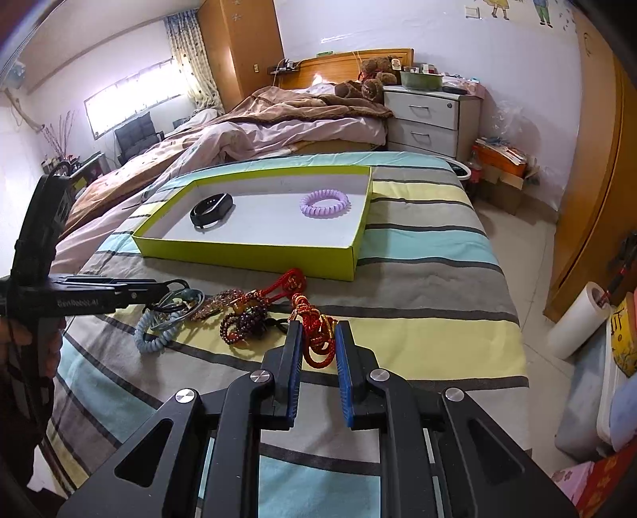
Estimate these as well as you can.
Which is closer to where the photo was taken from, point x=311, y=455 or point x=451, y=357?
point x=311, y=455
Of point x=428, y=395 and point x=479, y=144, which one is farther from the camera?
point x=479, y=144
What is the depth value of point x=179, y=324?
roughly 183 millimetres
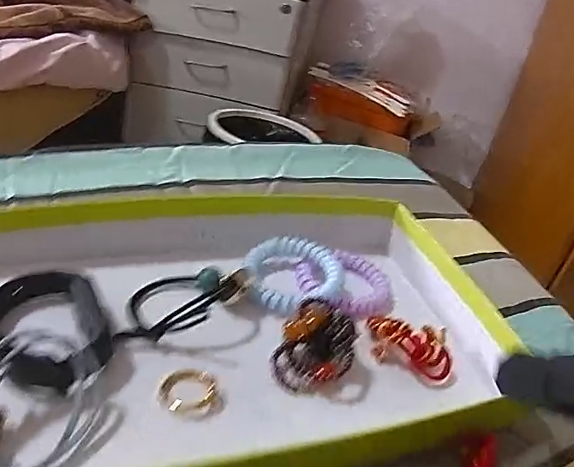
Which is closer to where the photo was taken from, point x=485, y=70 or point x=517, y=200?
point x=517, y=200
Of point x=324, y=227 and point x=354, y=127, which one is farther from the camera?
point x=354, y=127
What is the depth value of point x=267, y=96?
roughly 1232 millimetres
